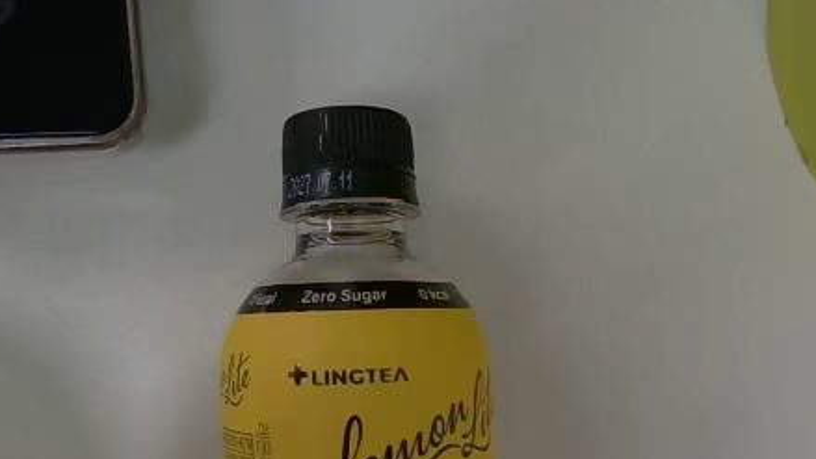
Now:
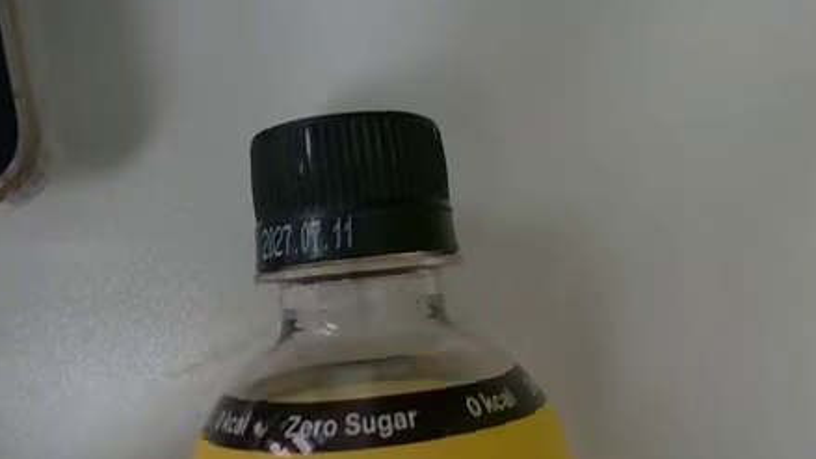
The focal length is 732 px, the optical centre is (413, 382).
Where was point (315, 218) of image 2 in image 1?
[327, 170]
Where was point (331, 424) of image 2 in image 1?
[332, 295]
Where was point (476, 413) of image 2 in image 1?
[424, 298]
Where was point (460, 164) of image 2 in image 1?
[422, 162]
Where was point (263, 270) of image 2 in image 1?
[288, 205]
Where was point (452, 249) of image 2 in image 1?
[413, 202]
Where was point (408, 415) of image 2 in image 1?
[381, 293]
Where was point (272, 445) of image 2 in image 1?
[292, 307]
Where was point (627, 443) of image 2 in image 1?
[535, 376]
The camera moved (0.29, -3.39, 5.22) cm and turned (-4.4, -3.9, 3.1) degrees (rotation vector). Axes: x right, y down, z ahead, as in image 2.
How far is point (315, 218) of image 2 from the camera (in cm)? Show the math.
Match in image 1: (327, 170)
Lens distortion: small
With the camera's turn undone = (327, 170) rotated by (4.4, 3.9, -3.1) degrees = (363, 113)
Shift in y = 113 − 218 = -105 px
Pixels from centre = 113 − 382 = -269 px
Depth = (focal length × move down − pixels from centre × move ahead) / shift = (732 × (-3.39) − (-269) × 5.22) / (-105) = (-2481.48 − (-1404.18)) / (-105) = -1077.3 / (-105) = 10.3 cm
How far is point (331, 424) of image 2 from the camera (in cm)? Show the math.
Match in image 1: (332, 295)
Lens distortion: small
With the camera's turn undone = (332, 295) rotated by (4.4, 3.9, -3.1) degrees = (375, 241)
Shift in y = 241 − 424 = -183 px
Pixels from centre = 241 − 382 = -141 px
Depth = (focal length × move down − pixels from centre × move ahead) / shift = (732 × (-3.39) − (-141) × 5.22) / (-183) = (-2481.48 − (-736.02)) / (-183) = -1745.46 / (-183) = 9.5 cm
